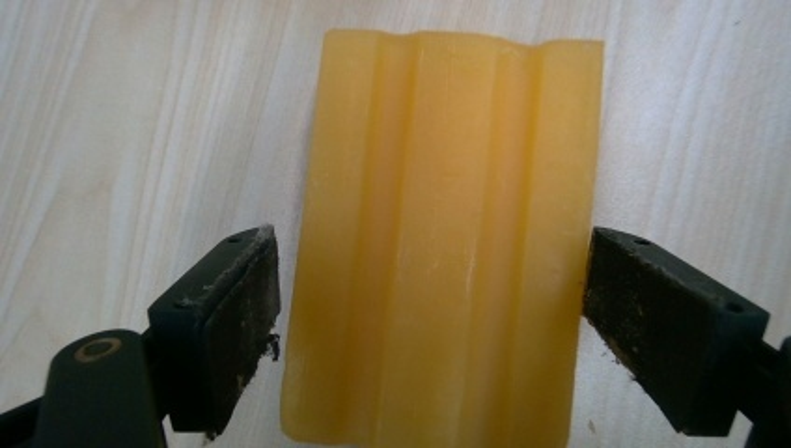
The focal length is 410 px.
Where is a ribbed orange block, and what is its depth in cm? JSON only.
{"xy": [437, 303], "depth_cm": 9.9}
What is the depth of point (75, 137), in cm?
14.8
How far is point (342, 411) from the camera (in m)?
0.10
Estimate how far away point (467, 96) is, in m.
0.10
